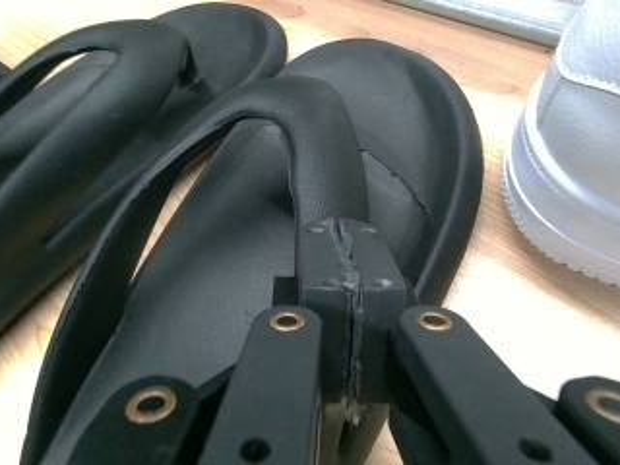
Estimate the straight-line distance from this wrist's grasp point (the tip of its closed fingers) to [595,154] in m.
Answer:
0.076

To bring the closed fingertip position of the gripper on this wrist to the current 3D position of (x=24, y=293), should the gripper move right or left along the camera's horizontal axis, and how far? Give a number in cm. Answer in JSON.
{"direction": "left", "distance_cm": 13.5}

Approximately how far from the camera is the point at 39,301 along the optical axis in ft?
0.642

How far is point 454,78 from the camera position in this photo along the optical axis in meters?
0.207

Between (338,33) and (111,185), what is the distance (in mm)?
148

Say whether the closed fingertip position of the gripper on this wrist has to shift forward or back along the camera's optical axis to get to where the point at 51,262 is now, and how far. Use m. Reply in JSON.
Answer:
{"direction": "forward", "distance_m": 0.075}

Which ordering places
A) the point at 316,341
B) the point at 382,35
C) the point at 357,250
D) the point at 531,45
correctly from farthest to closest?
the point at 382,35 → the point at 531,45 → the point at 357,250 → the point at 316,341

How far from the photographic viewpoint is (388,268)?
0.271 feet

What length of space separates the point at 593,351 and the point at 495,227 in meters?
0.054

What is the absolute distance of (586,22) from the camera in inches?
4.38

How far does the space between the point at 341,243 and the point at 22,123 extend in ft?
0.686

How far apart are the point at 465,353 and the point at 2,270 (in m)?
0.190

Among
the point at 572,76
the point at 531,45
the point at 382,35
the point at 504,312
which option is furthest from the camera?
the point at 382,35

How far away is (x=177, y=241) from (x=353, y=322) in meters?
0.121

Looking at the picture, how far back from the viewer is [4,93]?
0.211 metres

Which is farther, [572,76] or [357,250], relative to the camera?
[572,76]

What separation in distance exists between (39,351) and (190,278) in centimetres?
8.2

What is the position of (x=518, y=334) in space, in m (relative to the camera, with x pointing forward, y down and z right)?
(0.148, 0.036, 0.073)

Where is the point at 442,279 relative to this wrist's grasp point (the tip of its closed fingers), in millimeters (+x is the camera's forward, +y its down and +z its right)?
(27, 9, 37)

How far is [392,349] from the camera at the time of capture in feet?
0.249

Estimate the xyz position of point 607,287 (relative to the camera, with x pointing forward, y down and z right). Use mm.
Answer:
(149, 19, 105)

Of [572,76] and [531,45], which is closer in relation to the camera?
[572,76]

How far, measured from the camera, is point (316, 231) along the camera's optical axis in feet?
0.315

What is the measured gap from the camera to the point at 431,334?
0.224ft

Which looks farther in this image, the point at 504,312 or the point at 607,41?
the point at 504,312

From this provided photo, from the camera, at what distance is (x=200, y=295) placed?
16.4 centimetres

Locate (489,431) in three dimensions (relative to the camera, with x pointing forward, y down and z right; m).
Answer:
(0.050, 0.023, 0.021)
